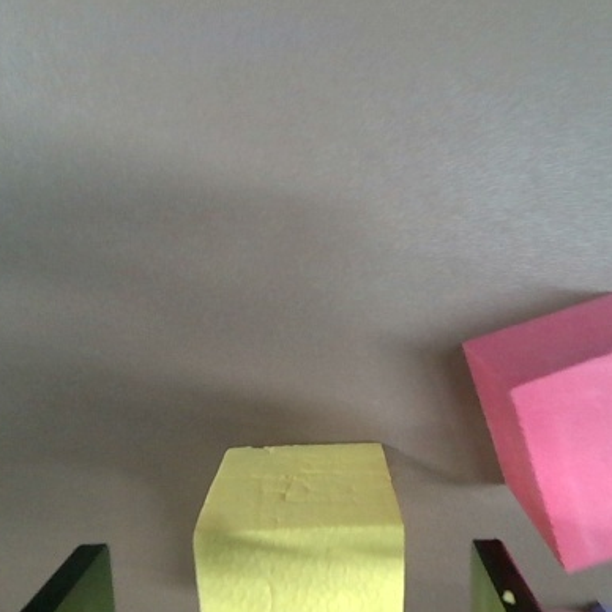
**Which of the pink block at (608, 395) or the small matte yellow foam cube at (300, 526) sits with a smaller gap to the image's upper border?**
the pink block

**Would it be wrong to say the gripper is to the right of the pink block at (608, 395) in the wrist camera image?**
yes

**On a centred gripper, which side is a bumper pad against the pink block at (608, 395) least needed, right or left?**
left

